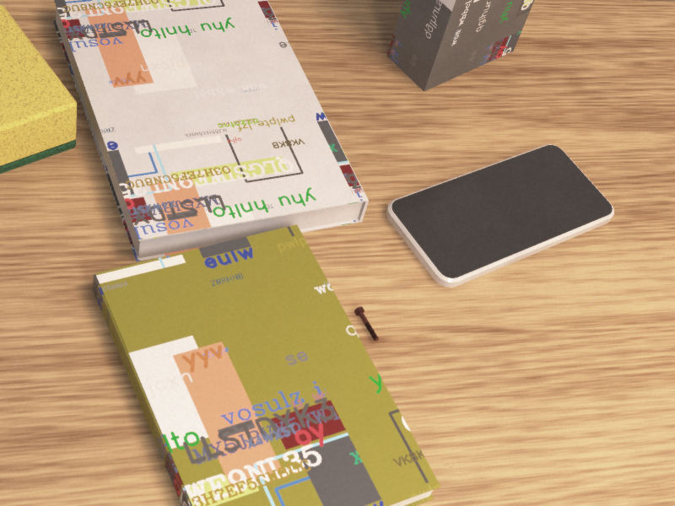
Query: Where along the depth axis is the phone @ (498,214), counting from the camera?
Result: Close to 72.3 cm.
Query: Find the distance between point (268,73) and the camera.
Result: It's roughly 74.3 cm from the lens.
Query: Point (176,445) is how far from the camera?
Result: Approximately 57.1 cm.
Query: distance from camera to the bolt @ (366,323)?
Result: 65.5 cm from the camera.
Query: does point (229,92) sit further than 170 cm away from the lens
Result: No
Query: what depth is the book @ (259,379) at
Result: Maybe 60.4 cm.
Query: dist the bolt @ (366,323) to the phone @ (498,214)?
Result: 12.7 cm
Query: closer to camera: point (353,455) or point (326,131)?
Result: Point (353,455).
